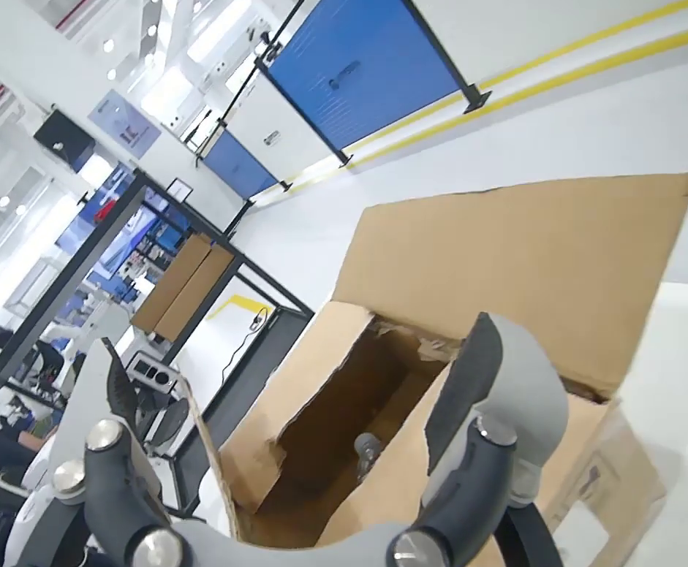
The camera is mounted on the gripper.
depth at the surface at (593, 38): 168.4 cm
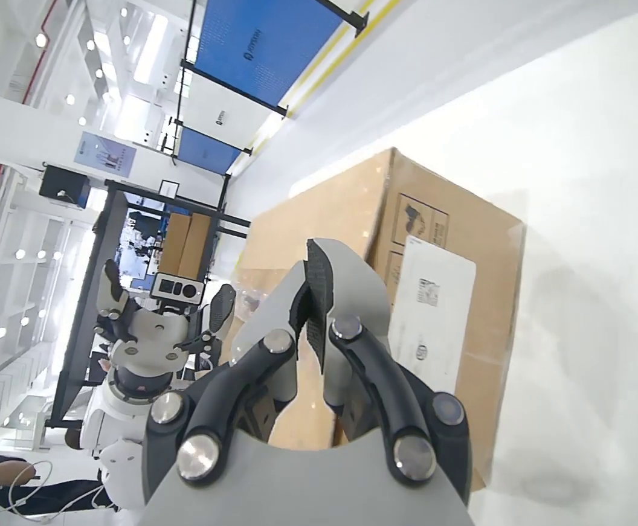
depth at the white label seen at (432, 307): 20.3 cm
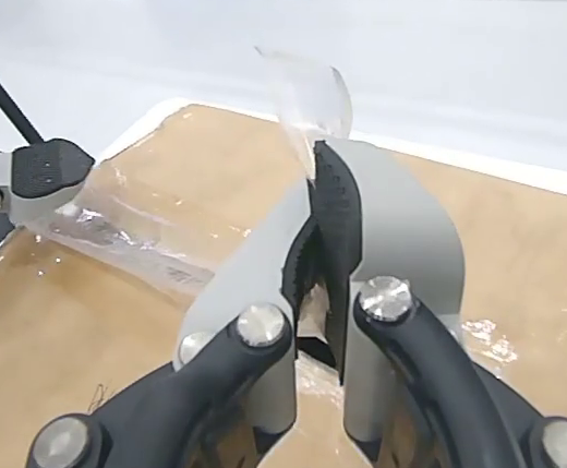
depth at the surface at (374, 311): 8.5 cm
